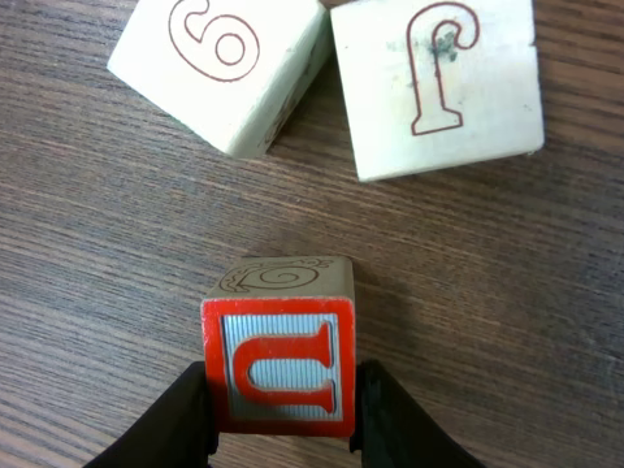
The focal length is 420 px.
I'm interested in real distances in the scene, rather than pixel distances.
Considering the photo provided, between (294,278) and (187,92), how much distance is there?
0.140 ft

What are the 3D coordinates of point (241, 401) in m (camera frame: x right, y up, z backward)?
(-0.014, -0.033, -0.084)

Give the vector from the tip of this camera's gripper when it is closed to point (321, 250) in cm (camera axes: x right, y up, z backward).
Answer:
(0.9, 3.0, -1.3)

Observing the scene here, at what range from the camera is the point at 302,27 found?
0.070m

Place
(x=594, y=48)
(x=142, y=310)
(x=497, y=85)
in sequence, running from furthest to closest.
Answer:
(x=142, y=310), (x=594, y=48), (x=497, y=85)

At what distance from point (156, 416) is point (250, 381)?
0.021 meters

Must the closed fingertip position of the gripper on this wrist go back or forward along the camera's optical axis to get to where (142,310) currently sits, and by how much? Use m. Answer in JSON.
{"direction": "forward", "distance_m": 0.023}

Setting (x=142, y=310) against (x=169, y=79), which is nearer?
(x=169, y=79)

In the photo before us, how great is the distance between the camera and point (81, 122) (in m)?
0.109

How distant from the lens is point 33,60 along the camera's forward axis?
0.108 meters

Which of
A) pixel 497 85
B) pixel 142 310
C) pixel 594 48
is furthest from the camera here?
pixel 142 310

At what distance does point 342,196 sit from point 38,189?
86 millimetres

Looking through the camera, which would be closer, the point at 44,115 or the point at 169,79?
the point at 169,79

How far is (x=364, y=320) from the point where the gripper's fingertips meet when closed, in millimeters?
28

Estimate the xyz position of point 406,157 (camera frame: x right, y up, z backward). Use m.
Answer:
(0.016, 0.013, -0.072)

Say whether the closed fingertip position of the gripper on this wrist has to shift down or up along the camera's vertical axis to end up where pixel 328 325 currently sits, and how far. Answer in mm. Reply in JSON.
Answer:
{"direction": "up", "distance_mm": 17}

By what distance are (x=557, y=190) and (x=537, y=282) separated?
0.87 inches

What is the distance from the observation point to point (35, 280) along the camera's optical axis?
121 millimetres

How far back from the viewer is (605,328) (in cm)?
10.4

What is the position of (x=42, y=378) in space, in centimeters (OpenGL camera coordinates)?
(-8.5, -4.6, -12.8)

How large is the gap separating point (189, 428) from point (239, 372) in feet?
0.047

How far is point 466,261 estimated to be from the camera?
105 mm

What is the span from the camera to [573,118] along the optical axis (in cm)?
9.5

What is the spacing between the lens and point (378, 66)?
69 millimetres

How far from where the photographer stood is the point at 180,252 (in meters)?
0.113

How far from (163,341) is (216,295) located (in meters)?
0.048

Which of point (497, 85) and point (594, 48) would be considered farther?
point (594, 48)
